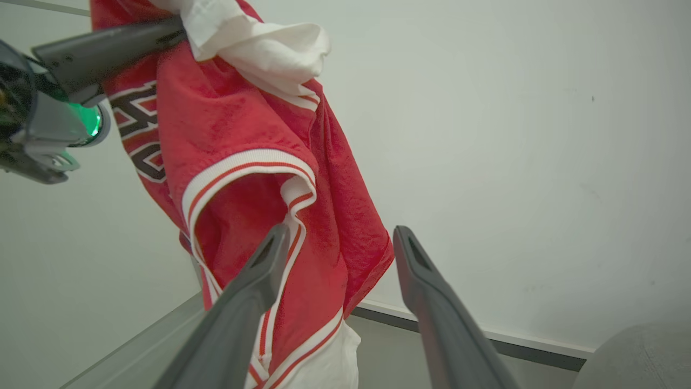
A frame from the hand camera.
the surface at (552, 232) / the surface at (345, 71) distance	550 millimetres
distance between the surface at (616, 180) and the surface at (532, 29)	297 millimetres
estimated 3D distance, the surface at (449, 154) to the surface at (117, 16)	539 millimetres
